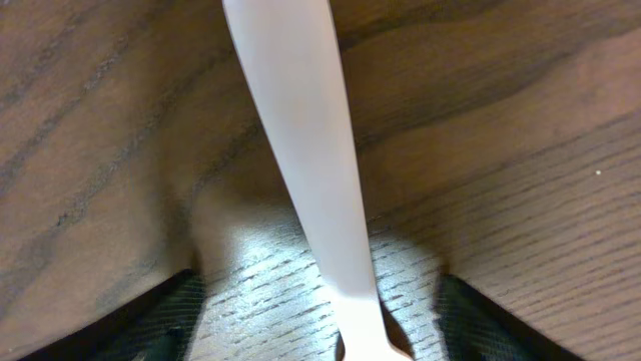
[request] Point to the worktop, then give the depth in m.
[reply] 521,119, 0.080 m
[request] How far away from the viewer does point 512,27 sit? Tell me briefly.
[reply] Depth: 0.074 m.
